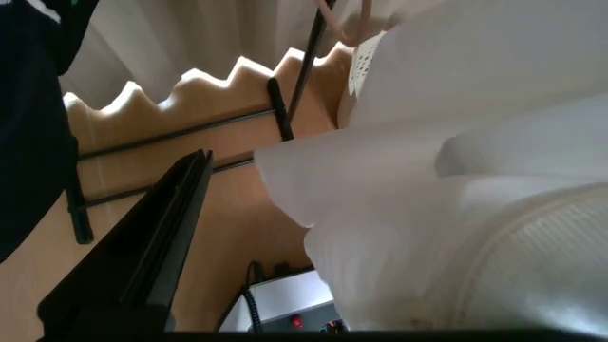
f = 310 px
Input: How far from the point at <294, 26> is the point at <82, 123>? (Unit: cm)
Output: As the crow flies, the point at <82, 123> to the point at <294, 26> is 81.1 cm.
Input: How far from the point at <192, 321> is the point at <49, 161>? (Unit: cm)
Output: As the crow flies, the point at <49, 161> to the point at <192, 321> is 79.5 cm.
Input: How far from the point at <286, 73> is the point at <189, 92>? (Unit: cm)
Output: As the crow flies, the point at <189, 92> to the point at <286, 73> is 37.3 cm.
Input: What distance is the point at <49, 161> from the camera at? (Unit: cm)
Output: The point at <49, 161> has a depth from the camera of 41.6 cm.
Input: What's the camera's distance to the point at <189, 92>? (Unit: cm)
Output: Seen from the camera, the point at <189, 92> lies at a depth of 115.5 cm.
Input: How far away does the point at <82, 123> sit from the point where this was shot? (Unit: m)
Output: The point at <82, 123> sits 1.078 m from the camera.
